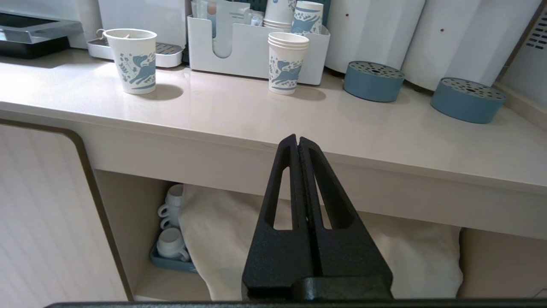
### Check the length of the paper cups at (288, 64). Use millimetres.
113

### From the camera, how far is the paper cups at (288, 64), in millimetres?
503

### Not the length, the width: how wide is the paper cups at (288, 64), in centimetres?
6.3

